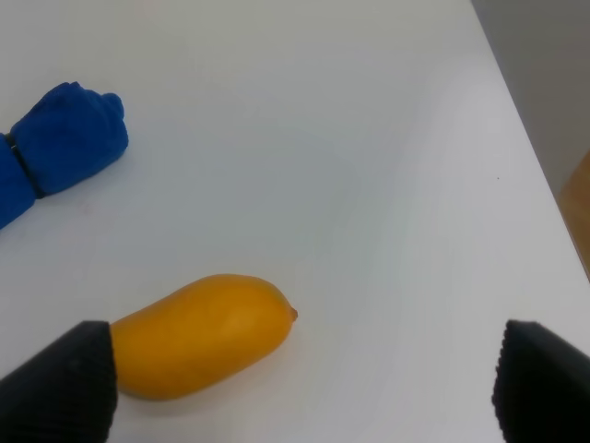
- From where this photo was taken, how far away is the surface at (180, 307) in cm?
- approximately 35 centimeters
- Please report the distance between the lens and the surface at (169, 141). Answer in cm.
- approximately 51 centimeters
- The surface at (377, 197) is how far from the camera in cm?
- approximately 49 centimeters
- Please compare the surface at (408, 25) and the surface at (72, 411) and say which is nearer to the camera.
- the surface at (72, 411)
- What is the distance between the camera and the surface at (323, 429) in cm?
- approximately 37 centimeters
